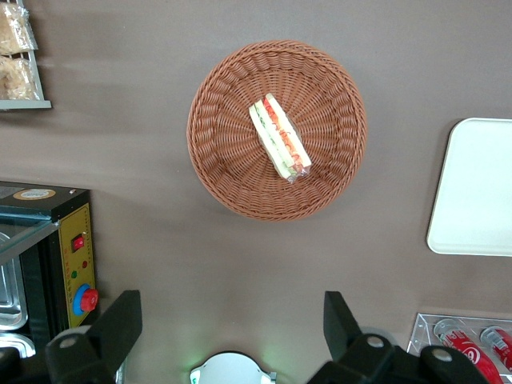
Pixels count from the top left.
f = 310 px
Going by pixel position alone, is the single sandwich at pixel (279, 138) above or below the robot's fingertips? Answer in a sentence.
The single sandwich at pixel (279, 138) appears above the robot's fingertips in the picture.

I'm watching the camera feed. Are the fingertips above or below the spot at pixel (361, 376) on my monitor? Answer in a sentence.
The fingertips appear above the spot at pixel (361, 376) in the photo.

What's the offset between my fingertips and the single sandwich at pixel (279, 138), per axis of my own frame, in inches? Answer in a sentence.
To touch the single sandwich at pixel (279, 138), the robot must shift its gripper 1.8 in right, 3.4 in up and 12.7 in forward.

